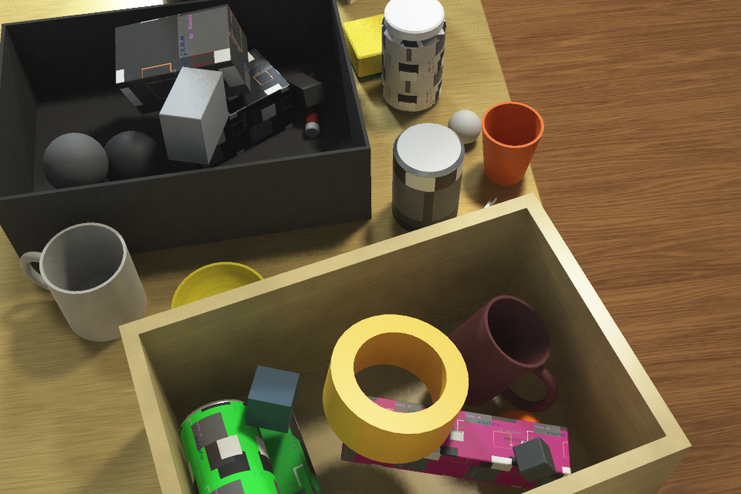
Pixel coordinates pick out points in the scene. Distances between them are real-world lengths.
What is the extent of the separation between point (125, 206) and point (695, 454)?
1.200 m

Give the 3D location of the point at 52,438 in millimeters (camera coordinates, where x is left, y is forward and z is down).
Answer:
(306, 863, 184)

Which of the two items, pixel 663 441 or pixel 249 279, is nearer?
pixel 663 441

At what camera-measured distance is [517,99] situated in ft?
7.116

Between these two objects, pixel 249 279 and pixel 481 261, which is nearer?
pixel 481 261

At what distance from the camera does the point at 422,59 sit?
102.5cm

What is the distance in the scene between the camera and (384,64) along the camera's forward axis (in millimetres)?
1058

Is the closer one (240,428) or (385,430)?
(385,430)

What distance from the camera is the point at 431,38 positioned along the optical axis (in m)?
1.012

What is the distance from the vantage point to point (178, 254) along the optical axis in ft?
3.229

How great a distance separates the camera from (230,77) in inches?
38.13

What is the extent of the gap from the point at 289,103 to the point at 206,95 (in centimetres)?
15.5

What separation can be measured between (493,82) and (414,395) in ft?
1.461

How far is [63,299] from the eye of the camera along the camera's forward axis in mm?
860

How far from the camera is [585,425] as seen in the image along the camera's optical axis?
83.1 cm

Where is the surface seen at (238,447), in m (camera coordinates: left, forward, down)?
(0.109, 0.738, 0.164)

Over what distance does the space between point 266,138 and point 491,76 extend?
29.6 cm
